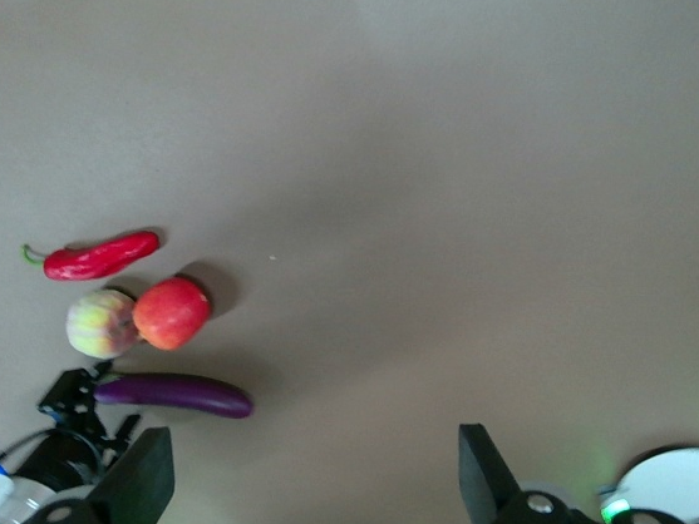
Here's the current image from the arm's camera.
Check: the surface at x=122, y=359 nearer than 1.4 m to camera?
yes
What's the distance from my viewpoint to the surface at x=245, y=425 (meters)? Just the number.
0.660
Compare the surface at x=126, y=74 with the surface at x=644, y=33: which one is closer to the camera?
surface at x=644, y=33
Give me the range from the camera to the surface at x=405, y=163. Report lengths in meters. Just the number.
0.477
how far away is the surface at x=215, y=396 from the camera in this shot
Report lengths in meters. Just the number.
0.603
